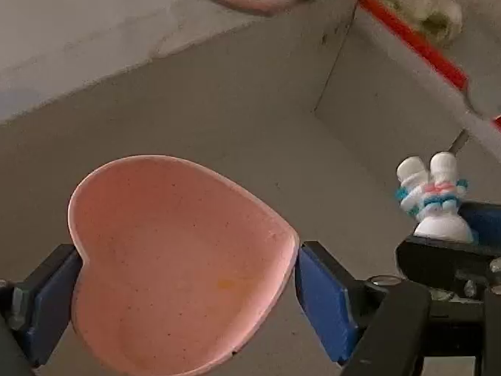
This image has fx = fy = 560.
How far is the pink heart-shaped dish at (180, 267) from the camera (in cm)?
14.7
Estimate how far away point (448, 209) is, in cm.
19.4
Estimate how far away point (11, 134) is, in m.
0.215
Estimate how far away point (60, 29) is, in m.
0.413
